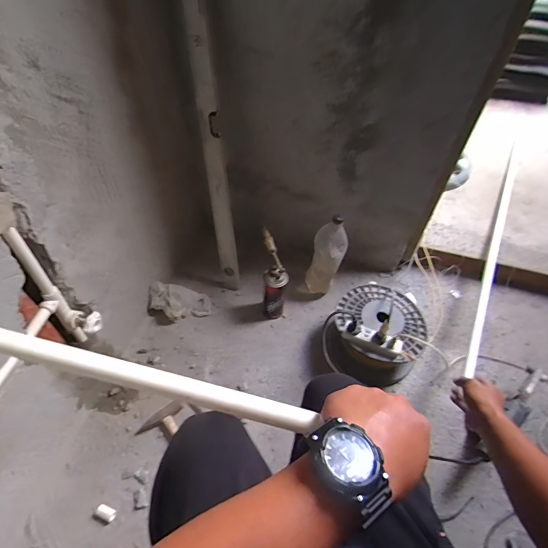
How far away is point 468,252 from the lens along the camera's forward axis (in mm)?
1229

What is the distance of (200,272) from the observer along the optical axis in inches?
50.11

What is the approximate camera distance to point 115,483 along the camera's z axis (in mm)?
821

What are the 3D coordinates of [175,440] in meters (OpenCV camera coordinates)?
(-0.135, 0.229, 0.492)

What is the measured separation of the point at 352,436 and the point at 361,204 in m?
0.97

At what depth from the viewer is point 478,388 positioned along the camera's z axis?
0.67 m

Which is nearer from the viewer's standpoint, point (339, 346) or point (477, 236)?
point (339, 346)

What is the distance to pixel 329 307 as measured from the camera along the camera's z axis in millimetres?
1153

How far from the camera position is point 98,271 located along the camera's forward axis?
819 mm

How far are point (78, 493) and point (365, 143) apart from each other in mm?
1155

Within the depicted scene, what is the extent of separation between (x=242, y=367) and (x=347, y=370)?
0.29 meters

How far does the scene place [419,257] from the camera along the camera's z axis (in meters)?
1.18

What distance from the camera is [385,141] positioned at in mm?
1014

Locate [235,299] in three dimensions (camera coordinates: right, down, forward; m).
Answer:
(-0.129, 0.086, 1.191)

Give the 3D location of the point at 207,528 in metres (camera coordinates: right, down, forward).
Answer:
(-0.040, 0.151, 0.213)

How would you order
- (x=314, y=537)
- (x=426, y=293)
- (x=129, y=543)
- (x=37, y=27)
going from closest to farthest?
(x=314, y=537) < (x=37, y=27) < (x=129, y=543) < (x=426, y=293)

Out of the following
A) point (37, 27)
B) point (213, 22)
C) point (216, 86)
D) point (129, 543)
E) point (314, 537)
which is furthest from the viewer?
point (216, 86)

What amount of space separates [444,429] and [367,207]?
661mm

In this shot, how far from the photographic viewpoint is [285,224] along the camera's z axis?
1.27 meters

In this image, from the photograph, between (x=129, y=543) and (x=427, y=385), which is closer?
(x=129, y=543)

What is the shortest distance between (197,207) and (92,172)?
495 millimetres

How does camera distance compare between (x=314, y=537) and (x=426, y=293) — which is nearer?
(x=314, y=537)

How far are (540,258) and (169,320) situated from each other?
47.77 inches
